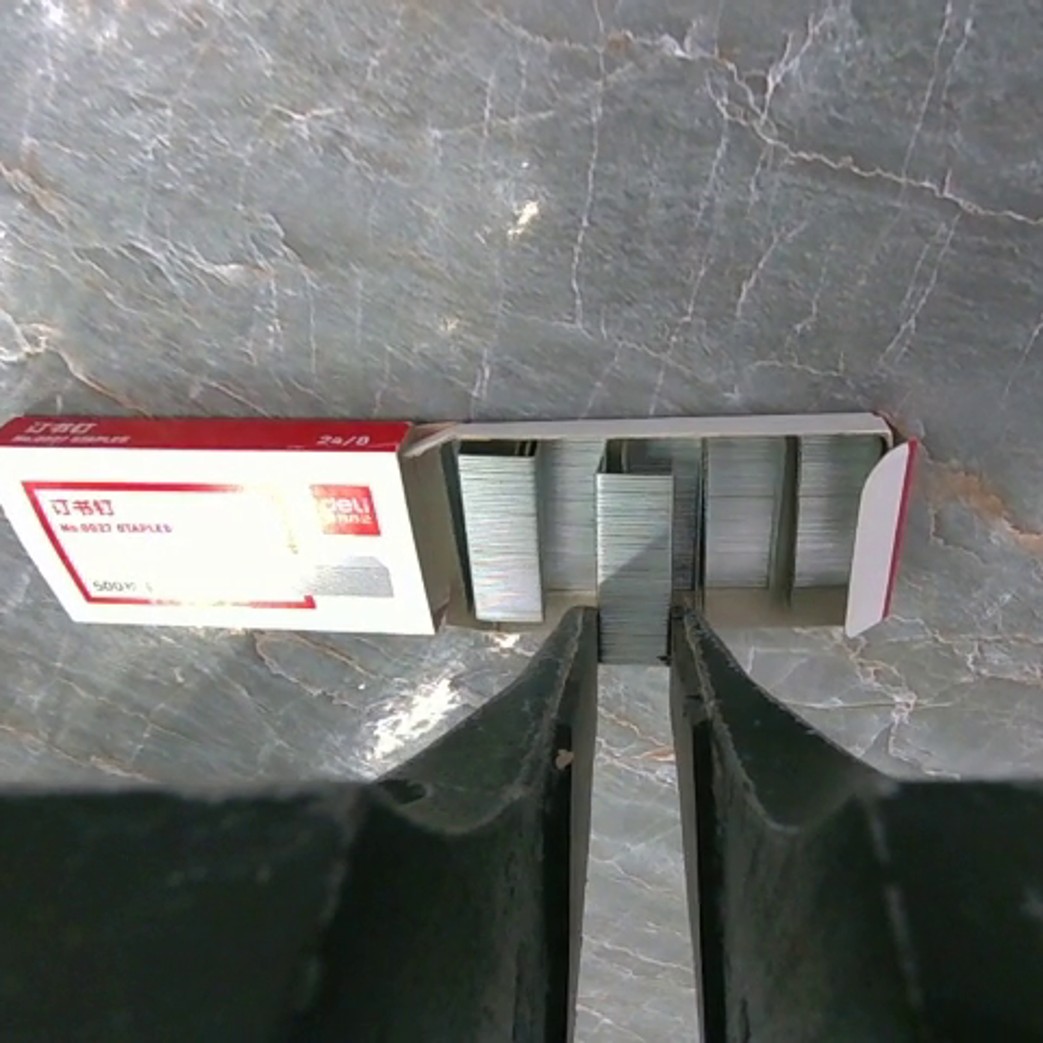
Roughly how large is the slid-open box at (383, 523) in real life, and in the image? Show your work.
Actual size ≈ 15.0 cm
Opposite edges: (11, 523), (902, 523)
Size in the image = 902 - 11 = 891 px
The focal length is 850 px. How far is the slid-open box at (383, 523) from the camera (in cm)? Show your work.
Distance = focal length × actual size / size in the image = 850 × 15.0 / 891 = 14.3 cm
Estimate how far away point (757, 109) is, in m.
0.109
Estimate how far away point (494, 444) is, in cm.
13.8
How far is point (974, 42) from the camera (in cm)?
10.3
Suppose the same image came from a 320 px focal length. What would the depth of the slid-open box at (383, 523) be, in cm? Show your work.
Distance = focal length × actual size / size in the image = 320 × 15.0 / 891 = 5.4 cm
